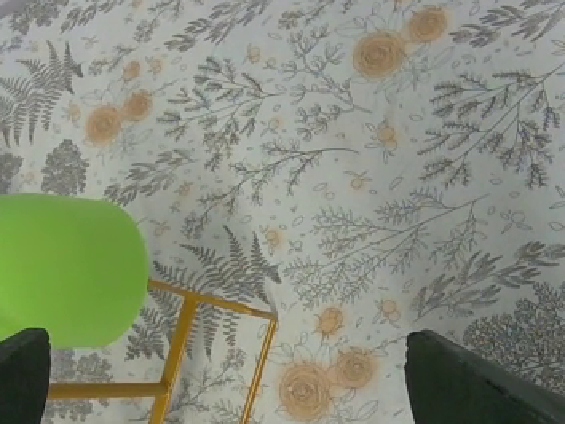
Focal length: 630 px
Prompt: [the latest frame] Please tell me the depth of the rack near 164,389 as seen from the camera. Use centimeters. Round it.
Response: about 45 cm

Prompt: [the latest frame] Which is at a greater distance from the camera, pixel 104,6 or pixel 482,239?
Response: pixel 104,6

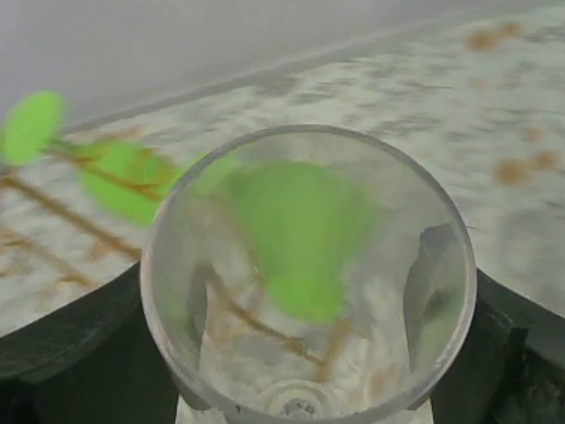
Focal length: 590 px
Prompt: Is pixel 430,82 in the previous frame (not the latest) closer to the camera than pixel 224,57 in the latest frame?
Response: yes

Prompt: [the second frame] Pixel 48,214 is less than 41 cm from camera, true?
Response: no

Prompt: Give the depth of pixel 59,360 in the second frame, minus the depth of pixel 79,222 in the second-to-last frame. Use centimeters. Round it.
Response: -22 cm

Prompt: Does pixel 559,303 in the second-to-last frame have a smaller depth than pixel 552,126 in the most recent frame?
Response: yes

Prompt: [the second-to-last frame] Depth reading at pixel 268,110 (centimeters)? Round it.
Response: about 53 cm

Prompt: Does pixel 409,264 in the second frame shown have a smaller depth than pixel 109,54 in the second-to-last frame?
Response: yes

